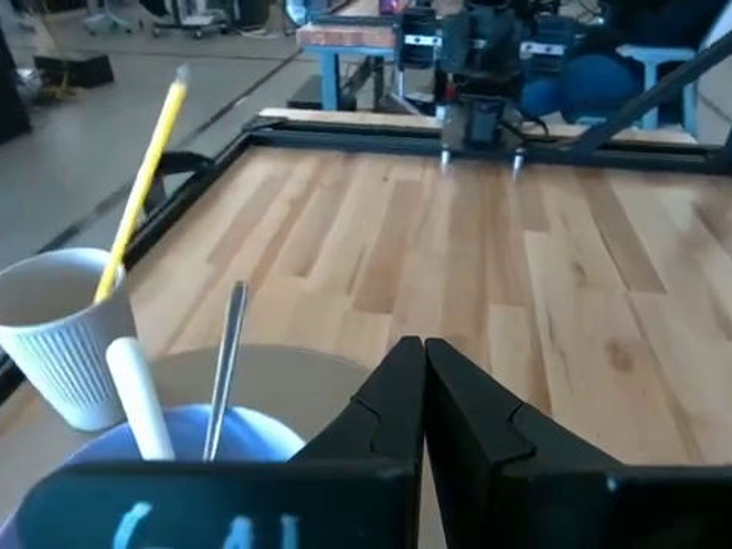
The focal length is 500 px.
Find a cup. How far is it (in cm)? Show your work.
Location: (54, 330)
Edge pixels: (26, 376), (124, 290)
Size in the image = sqrt((124 - 26)**2 + (376 - 290)**2) = 130 px
Actual size ~ 7.8 cm
Depth = focal length * actual size / size in the image = 500 * 7.8 / 130 = 30.0 cm
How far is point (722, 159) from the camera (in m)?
0.711
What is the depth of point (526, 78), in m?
0.554
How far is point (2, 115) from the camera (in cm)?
300.6
